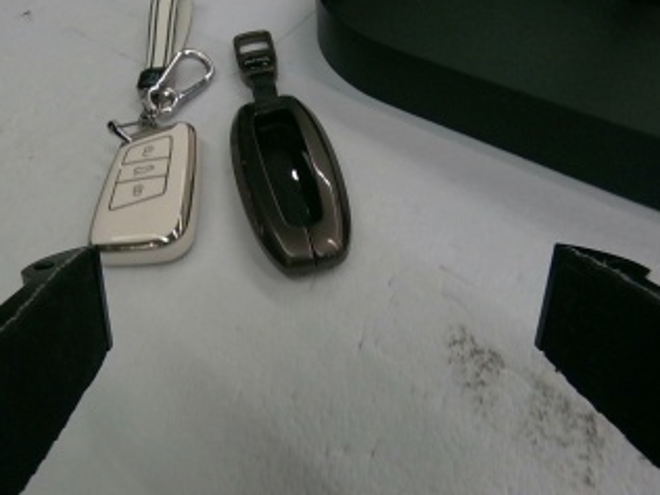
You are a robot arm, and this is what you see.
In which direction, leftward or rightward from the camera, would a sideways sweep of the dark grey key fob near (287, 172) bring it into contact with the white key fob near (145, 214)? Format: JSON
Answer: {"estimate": "leftward"}
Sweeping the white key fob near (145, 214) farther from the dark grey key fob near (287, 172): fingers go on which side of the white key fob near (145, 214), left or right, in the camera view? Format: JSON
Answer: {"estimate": "right"}
